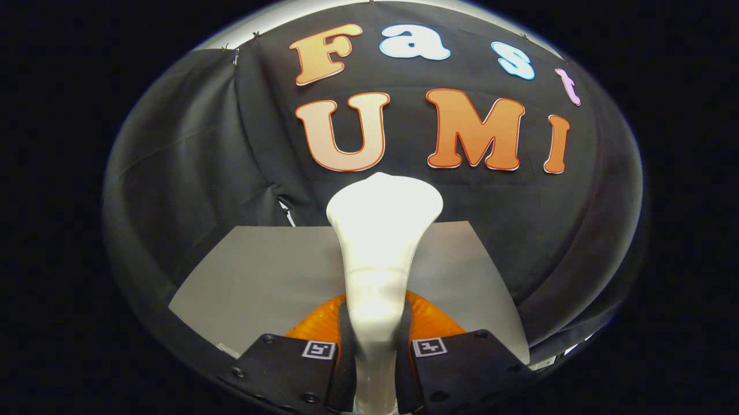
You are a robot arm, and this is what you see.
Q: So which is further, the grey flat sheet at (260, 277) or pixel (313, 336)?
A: the grey flat sheet at (260, 277)
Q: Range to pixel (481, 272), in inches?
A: 8.7in
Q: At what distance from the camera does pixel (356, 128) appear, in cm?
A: 60.5cm
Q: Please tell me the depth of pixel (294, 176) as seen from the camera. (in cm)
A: 79.3cm
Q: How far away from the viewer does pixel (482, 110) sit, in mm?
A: 466mm
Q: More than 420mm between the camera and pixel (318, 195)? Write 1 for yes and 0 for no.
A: 1
